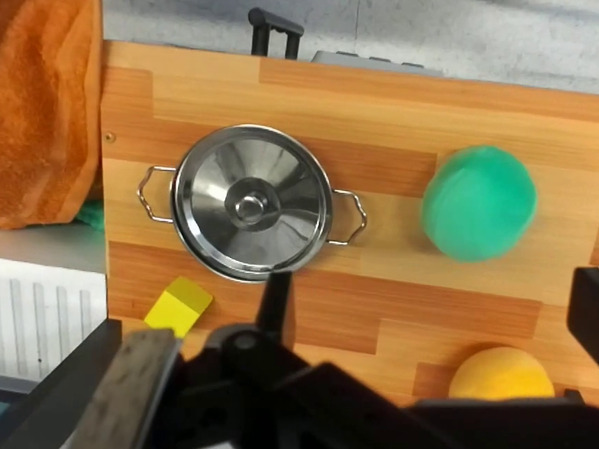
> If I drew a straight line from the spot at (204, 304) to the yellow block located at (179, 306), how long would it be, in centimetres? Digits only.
1.7
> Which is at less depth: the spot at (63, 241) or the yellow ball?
yellow ball
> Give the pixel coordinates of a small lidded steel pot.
(251, 203)
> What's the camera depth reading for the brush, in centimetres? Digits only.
No brush in view
